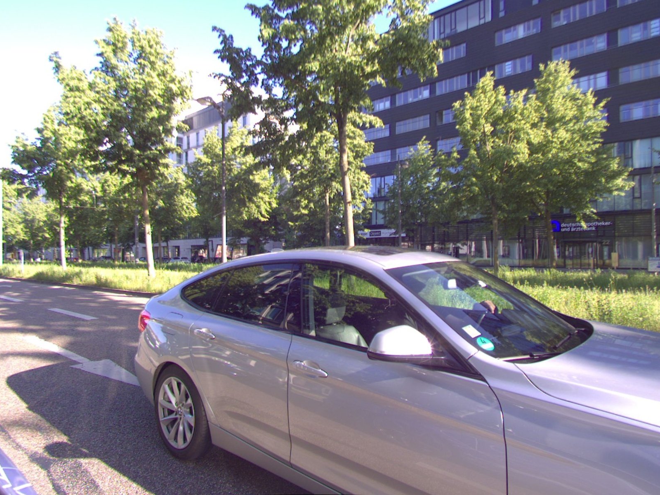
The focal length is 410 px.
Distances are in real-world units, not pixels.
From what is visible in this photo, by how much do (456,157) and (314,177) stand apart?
969cm

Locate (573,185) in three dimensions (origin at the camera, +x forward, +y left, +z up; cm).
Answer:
(2760, -1596, 397)

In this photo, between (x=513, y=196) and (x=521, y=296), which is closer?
(x=521, y=296)

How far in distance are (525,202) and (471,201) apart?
34.8ft

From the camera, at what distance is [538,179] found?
58.7ft

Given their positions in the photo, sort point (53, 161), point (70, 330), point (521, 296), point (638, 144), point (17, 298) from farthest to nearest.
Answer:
point (638, 144) > point (53, 161) > point (17, 298) > point (70, 330) > point (521, 296)

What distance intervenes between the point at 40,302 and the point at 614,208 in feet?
138

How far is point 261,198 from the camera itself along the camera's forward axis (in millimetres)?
31769

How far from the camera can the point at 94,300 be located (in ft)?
44.3

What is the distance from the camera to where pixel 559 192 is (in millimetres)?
26111

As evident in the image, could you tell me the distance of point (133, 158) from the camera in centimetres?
1522

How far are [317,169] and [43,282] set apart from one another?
52.9 ft

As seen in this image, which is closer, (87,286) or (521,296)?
(521,296)

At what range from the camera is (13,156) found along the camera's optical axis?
21892 mm

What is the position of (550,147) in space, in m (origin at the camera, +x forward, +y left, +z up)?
(25.01, -13.12, 5.78)

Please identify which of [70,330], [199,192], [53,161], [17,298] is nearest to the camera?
[70,330]

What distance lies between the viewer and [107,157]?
16.0 m

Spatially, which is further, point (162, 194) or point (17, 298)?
point (162, 194)

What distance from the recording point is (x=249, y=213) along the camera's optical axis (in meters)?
33.8

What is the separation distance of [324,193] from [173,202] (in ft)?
58.7

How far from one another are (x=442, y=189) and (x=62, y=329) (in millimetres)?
31163

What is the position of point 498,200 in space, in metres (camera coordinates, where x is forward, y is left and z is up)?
(19.06, -7.68, 2.08)

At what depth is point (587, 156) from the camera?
2690cm
